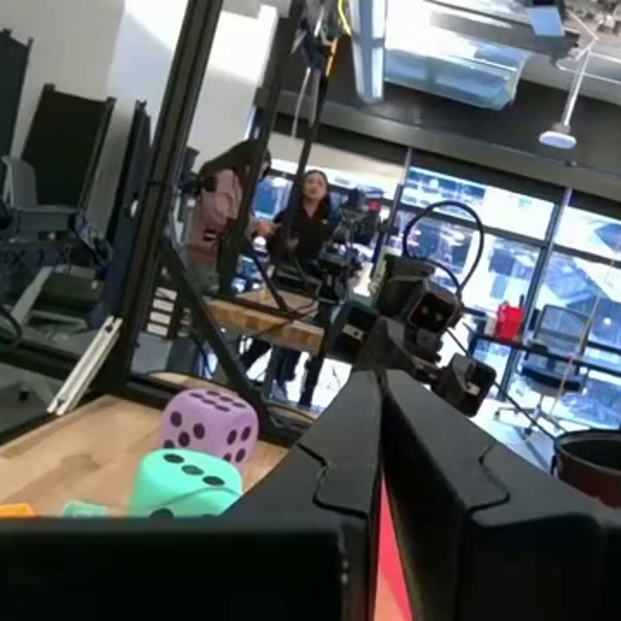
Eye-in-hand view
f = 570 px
**Give the vertical distance between the gripper's pointing direction and the teal die at (188,485) in the hand-mounted camera view.**
Down: 0.212 meters

**Give the lateral move that would center the gripper on the teal die at (188,485).**
Left: 0.121 meters

**Distance the end effector must still advance to draw level with the teal die at (188,485)?**
0.246 meters

